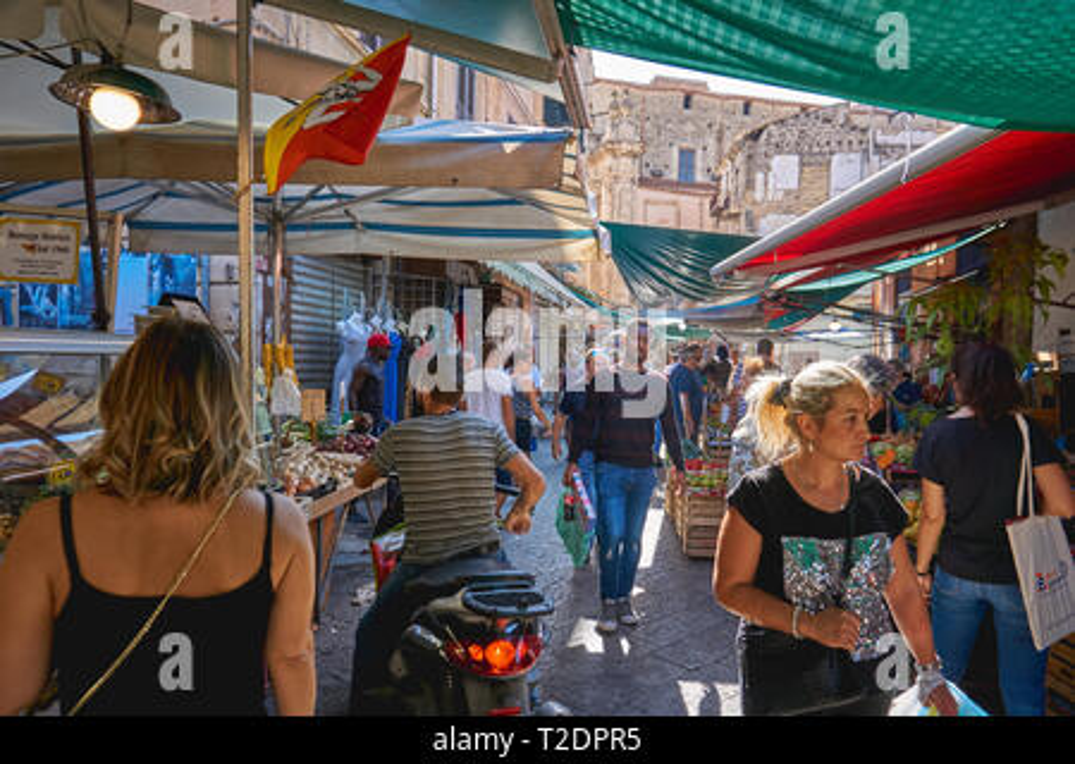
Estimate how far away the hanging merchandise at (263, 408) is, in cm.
329.6
